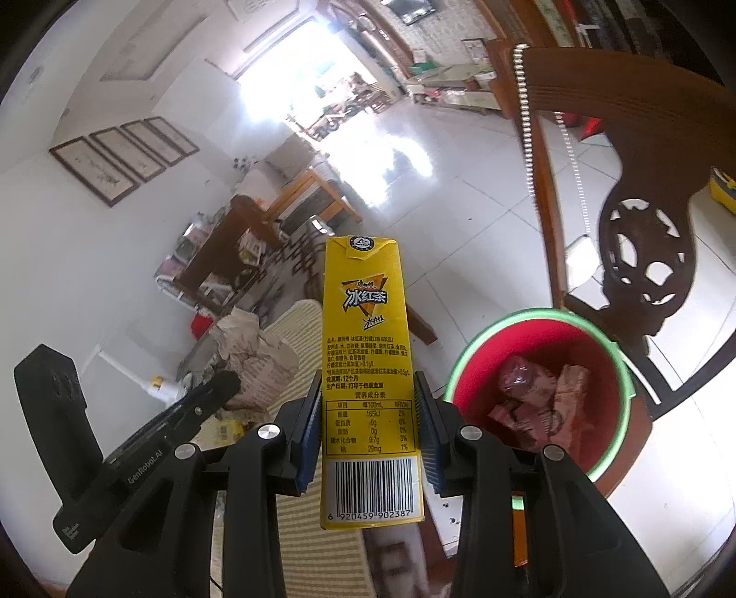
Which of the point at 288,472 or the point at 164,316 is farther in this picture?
the point at 164,316

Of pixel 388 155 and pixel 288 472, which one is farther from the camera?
pixel 388 155

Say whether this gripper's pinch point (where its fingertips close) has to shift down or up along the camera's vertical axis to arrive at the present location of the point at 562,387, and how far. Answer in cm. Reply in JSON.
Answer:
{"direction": "down", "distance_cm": 8.1}

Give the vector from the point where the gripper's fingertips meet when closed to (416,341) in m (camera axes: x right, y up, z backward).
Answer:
(0.216, -0.105, -1.126)

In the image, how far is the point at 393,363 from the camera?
0.109 m

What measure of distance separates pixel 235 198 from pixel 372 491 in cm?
84.6

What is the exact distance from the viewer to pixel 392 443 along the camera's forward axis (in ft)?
0.306

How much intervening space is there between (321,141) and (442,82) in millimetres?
3361

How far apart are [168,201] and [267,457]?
7.279 ft

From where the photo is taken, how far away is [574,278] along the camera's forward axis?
45.3 cm

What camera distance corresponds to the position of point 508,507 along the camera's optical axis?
0.046 meters

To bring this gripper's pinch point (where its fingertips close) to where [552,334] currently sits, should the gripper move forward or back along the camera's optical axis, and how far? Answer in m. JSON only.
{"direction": "forward", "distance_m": 0.198}

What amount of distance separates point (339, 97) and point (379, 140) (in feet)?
7.837

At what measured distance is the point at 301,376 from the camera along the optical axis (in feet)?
1.410

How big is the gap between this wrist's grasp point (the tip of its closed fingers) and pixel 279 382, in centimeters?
8.2

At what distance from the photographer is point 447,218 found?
1.555m

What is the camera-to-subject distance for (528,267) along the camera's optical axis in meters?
1.073

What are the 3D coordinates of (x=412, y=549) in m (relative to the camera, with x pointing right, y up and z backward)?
(0.046, -0.250, -0.213)

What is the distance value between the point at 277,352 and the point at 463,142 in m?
2.332

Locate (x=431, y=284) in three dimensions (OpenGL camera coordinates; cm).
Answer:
(31.4, 12.8, -137.5)

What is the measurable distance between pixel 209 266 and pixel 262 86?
4919 mm

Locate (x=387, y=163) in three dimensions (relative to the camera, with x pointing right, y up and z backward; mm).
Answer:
(190, 1441, -2515)

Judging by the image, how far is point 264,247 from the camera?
1.760m

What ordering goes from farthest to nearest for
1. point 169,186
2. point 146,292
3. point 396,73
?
point 396,73 → point 169,186 → point 146,292

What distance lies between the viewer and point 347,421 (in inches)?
3.76

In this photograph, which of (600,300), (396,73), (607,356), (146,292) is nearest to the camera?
(607,356)

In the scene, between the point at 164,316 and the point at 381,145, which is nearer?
the point at 164,316
